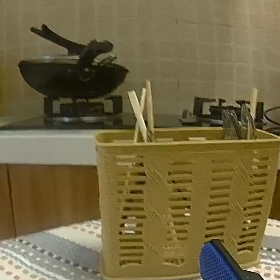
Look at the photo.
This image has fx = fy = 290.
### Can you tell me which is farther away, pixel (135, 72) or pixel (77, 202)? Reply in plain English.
Comparing how far pixel (135, 72) and pixel (77, 202) are from the camera, the farther is pixel (135, 72).

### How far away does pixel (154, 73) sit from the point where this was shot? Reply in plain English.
The depth of pixel (154, 73) is 41.7 inches.

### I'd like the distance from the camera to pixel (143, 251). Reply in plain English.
The camera sees pixel (143, 251) at a depth of 10.5 inches.

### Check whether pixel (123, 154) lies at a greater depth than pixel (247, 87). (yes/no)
no

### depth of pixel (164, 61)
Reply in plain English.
The photo places pixel (164, 61) at a depth of 41.4 inches.

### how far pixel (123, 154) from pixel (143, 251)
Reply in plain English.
Straight-line distance, pixel (123, 154) to pixel (143, 251): 4.0 inches.

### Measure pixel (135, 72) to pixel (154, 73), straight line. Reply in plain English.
The distance from pixel (135, 72) to pixel (154, 73) is 2.9 inches.

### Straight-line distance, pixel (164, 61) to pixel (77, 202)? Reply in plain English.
The distance from pixel (164, 61) to pixel (77, 202) is 28.1 inches.

